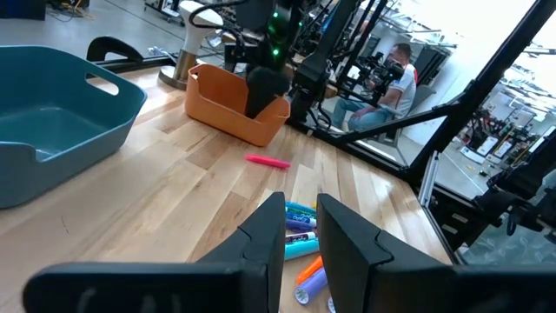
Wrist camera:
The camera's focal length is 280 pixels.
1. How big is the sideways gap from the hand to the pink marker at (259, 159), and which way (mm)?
Left 48 millimeters
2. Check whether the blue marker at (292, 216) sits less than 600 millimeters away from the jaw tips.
Yes
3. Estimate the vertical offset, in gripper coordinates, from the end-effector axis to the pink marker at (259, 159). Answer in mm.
Down 117 millimeters
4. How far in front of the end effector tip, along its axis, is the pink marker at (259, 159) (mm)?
377 millimeters
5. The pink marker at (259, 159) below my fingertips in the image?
No
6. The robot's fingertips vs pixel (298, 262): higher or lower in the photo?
Higher
